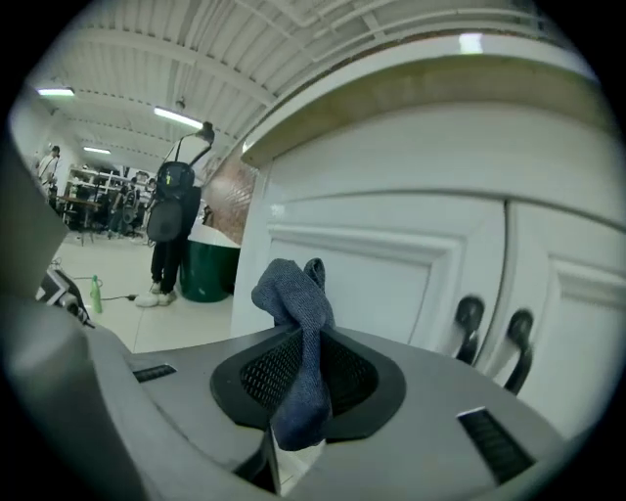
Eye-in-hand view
What's the 3D distance the surface at (324, 341) to the surface at (379, 235)? Roughly is fine. Reply in plain English.
The 3D distance between the surface at (324, 341) and the surface at (379, 235) comes to 9 cm.
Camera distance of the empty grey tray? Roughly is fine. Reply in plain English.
This photo doesn't show any empty grey tray.
